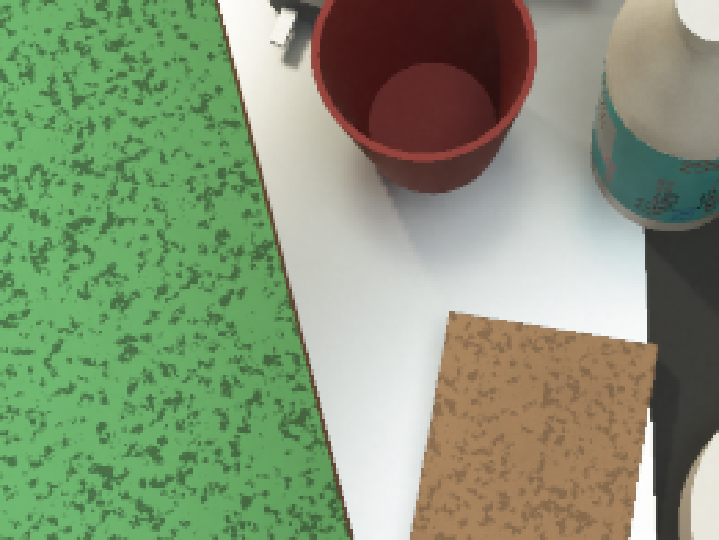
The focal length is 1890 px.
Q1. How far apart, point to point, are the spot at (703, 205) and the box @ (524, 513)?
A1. approx. 5.5 inches

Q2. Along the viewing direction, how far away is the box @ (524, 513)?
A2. approx. 29.1 inches

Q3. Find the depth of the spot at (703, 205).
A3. approx. 29.2 inches

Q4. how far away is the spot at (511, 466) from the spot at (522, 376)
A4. approx. 1.4 inches

